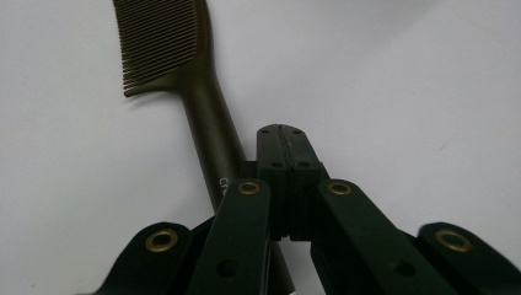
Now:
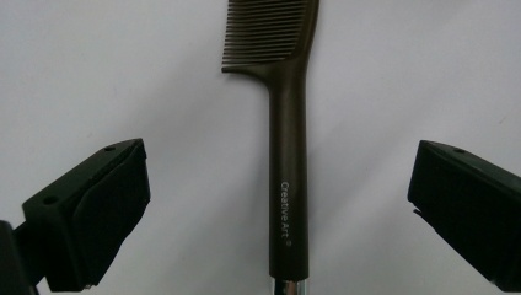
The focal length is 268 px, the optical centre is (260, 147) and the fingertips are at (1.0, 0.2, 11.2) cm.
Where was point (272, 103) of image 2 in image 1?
[187, 109]
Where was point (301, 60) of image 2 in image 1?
[206, 57]
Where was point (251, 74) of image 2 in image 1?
[157, 88]
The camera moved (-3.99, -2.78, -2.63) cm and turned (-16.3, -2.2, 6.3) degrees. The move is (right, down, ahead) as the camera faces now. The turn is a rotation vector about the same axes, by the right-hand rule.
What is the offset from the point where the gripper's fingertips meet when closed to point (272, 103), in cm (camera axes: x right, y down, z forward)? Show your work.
In image 1: (187, 109)
Lens distortion: small
Without the rotation = (187, 109) rotated by (16.3, 2.2, -6.3) degrees = (184, 35)
Parallax in x = 184 - 272 = -88 px
Pixels from centre = 184 - 260 = -76 px
Depth = (focal length * move right - pixels from centre * move ahead) / parallax = (268 * (-3.99) - (-76) * (-2.63)) / (-88) = (-1069.32 - 199.88) / (-88) = -1269.2 / (-88) = 14.4 cm
Right of the camera = (x - centre x) * depth / focal length = (272 - 260) * 14.4 / 268 = 0.6 cm
Down from the camera = (y - centre y) * depth / focal length = (103 - 147) * 14.4 / 268 = -2.4 cm
From the fingertips = (right, down, depth) - fingertips = (0.6, -2.4, 14.4) - (1.0, 0.2, 11.2) = (-0.4, -2.6, 3.2) cm
Between the fingers? no
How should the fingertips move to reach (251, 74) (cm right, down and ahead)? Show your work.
In image 1: (157, 88)
Lens distortion: small
Without the rotation = (157, 88) rotated by (16.3, 2.2, -6.3) degrees = (148, 15)
Parallax in x = 148 - 251 = -103 px
Pixels from centre = 148 - 260 = -112 px
Depth = (focal length * move right - pixels from centre * move ahead) / parallax = (268 * (-3.99) - (-112) * (-2.63)) / (-103) = (-1069.32 - 294.56) / (-103) = -1363.88 / (-103) = 13.2 cm
Right of the camera = (x - centre x) * depth / focal length = (251 - 260) * 13.2 / 268 = -0.4 cm
Down from the camera = (y - centre y) * depth / focal length = (74 - 147) * 13.2 / 268 = -3.6 cm
From the fingertips = (right, down, depth) - fingertips = (-0.4, -3.6, 13.2) - (1.0, 0.2, 11.2) = (-1.4, -3.8, 2.0) cm
Between the fingers? no
